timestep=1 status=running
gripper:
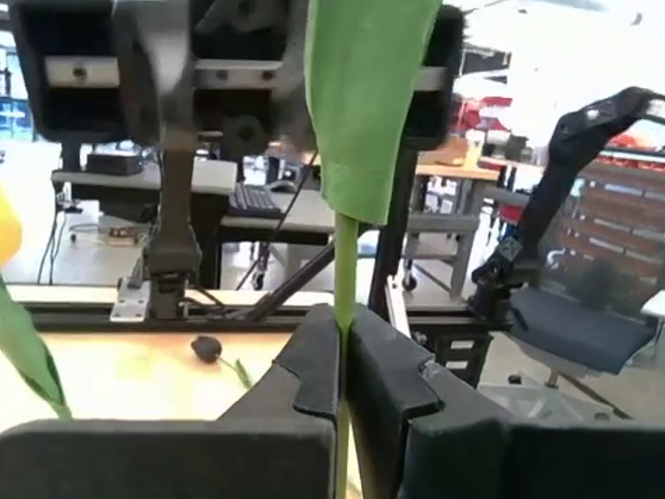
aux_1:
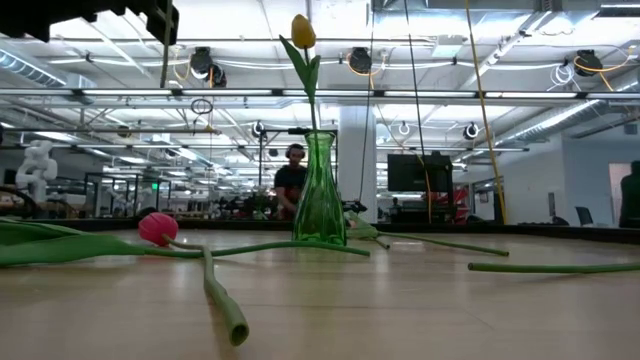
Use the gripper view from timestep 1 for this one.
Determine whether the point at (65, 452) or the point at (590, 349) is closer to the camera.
the point at (65, 452)
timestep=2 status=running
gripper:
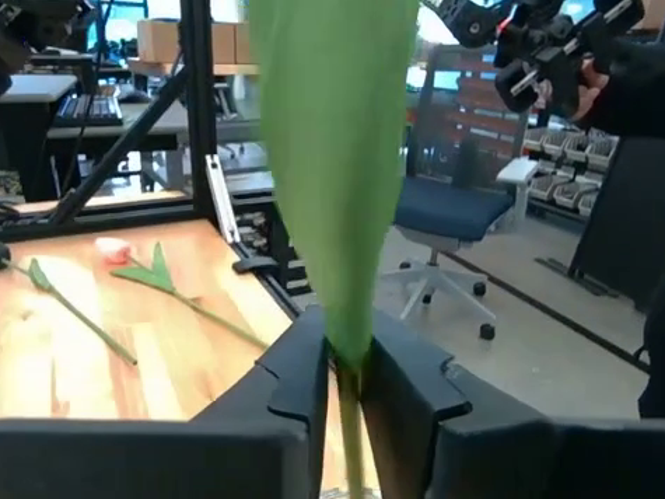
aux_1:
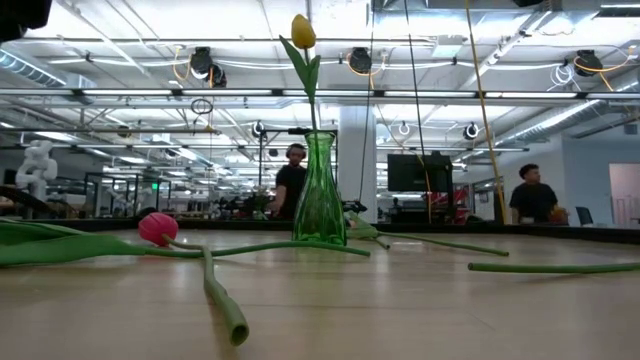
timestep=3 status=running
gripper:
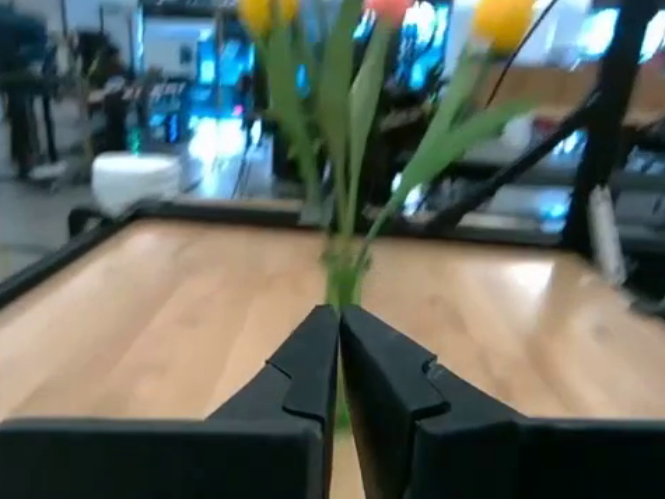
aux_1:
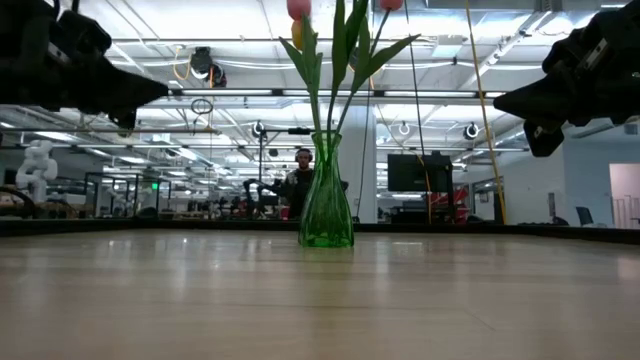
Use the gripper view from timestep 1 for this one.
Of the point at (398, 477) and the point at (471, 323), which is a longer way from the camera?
the point at (471, 323)
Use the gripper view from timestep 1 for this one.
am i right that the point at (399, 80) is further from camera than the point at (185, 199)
nope
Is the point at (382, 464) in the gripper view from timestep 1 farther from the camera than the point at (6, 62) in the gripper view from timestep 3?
nope
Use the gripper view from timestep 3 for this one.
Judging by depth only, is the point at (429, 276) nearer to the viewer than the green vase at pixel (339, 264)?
nope
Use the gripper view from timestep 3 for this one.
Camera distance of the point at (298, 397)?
about 6.3 cm
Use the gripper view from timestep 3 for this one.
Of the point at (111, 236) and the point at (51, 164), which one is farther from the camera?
the point at (51, 164)
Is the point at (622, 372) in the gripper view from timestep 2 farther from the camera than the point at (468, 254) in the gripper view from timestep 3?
yep
